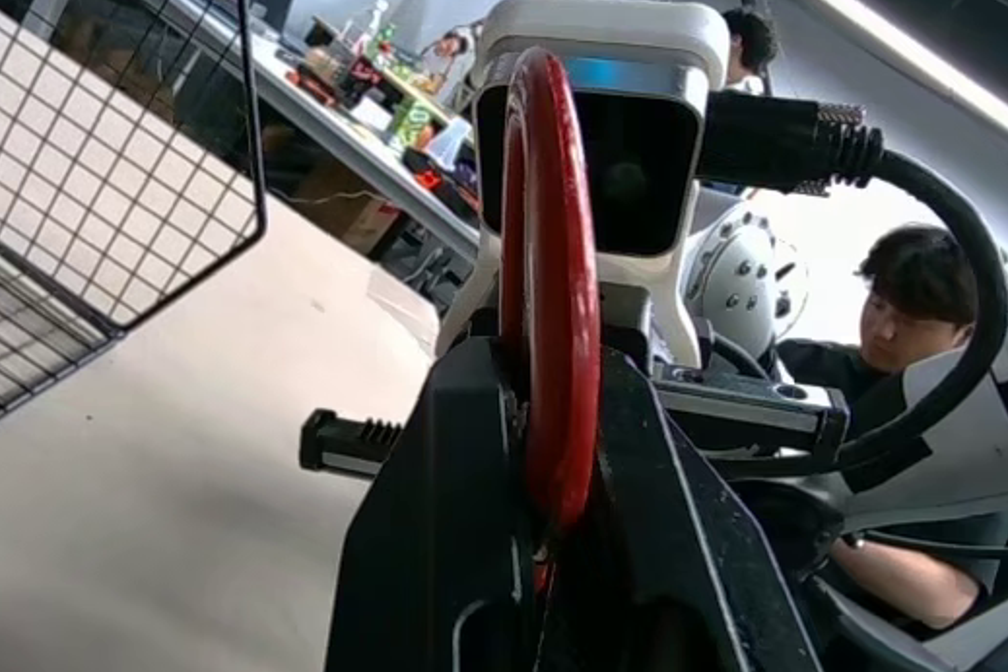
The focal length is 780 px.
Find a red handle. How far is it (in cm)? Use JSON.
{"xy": [550, 284], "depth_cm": 6.3}
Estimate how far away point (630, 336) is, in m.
0.159
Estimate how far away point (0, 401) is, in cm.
23.4
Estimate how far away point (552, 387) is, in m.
0.062
